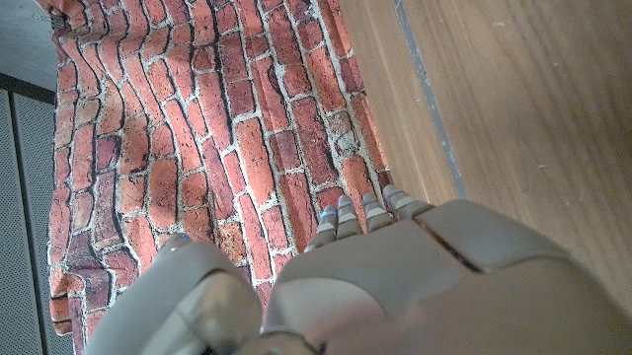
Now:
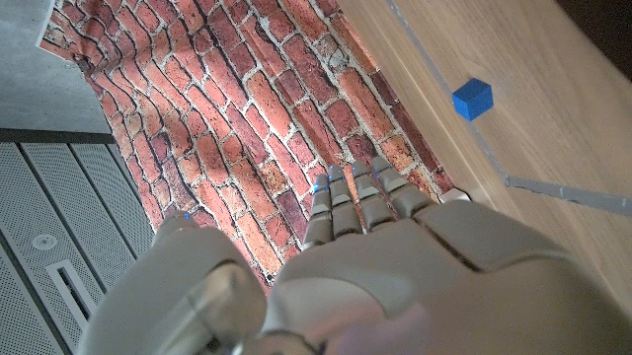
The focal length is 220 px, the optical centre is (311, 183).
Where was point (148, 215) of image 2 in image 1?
[51, 232]
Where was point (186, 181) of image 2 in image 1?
[117, 210]
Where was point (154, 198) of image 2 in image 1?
[68, 213]
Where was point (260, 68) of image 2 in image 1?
[258, 115]
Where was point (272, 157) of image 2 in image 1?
[238, 218]
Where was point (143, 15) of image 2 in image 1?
[151, 3]
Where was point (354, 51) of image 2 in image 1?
[367, 140]
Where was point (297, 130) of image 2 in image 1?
[278, 204]
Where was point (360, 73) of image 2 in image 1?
[368, 166]
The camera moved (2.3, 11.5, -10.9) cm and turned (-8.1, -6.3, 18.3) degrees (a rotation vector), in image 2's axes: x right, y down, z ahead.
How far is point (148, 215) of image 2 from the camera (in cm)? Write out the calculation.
In image 1: (51, 232)
Lens distortion: small
With the camera's turn undone = (51, 232) rotated by (8.1, 6.3, -18.3) degrees = (130, 261)
Shift in y = 261 - 215 = 46 px
Pixels from centre = 261 - 183 = 78 px
Depth = (focal length × move down - pixels from centre × move ahead) / shift = (220 × 11.5 - 78 × (-10.9)) / 46 = (2530 - (-850.2)) / 46 = 3380.2 / 46 = 73.5 cm
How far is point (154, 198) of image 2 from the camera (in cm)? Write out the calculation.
In image 1: (68, 213)
Lens distortion: small
With the camera's turn undone = (68, 213) rotated by (8.1, 6.3, -18.3) degrees = (135, 242)
Shift in y = 242 - 198 = 44 px
Pixels from centre = 242 - 183 = 59 px
Depth = (focal length × move down - pixels from centre × move ahead) / shift = (220 × 11.5 - 59 × (-10.9)) / 44 = (2530 - (-643.1)) / 44 = 3173.1 / 44 = 72.1 cm
